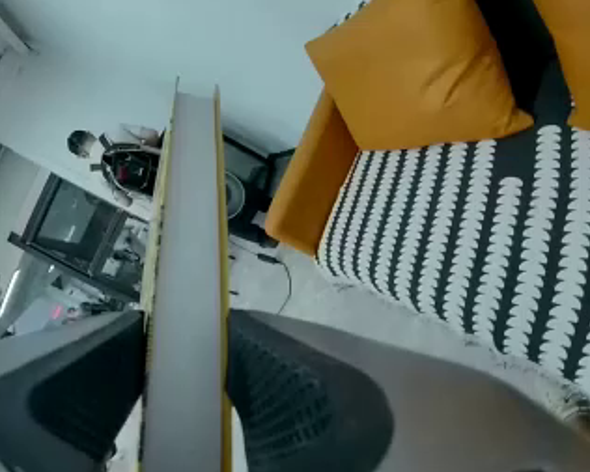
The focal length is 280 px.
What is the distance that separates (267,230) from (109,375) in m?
0.74

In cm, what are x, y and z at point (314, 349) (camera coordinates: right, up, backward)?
(0.6, -3.2, -8.4)

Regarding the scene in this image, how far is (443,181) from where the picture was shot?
54.7 centimetres

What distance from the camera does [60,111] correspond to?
1.27m

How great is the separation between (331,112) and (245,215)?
0.90 m

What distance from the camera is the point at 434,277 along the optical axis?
538 mm

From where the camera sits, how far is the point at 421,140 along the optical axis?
58.1 centimetres

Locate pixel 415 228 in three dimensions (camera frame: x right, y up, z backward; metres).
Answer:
(0.236, 0.008, -0.584)

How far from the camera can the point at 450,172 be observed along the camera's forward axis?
0.54 m

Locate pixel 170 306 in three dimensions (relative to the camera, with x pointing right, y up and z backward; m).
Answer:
(-0.045, -0.029, -0.103)

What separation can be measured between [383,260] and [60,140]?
1918mm

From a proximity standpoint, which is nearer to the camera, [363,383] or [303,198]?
[363,383]

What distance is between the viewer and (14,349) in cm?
4.9

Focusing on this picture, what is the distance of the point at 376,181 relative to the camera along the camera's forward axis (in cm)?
69.9

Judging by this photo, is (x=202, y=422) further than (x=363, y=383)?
Yes

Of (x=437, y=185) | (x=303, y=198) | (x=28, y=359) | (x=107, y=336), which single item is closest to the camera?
(x=28, y=359)

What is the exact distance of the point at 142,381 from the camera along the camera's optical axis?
0.10 meters

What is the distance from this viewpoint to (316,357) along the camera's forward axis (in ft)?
0.26

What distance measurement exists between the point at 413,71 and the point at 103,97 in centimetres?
177.9

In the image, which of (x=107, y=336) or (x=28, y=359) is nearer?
(x=28, y=359)

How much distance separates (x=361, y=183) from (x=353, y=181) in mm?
33

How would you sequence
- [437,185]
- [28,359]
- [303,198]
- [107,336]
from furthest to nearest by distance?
[303,198] → [437,185] → [107,336] → [28,359]

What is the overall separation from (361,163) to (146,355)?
742 millimetres
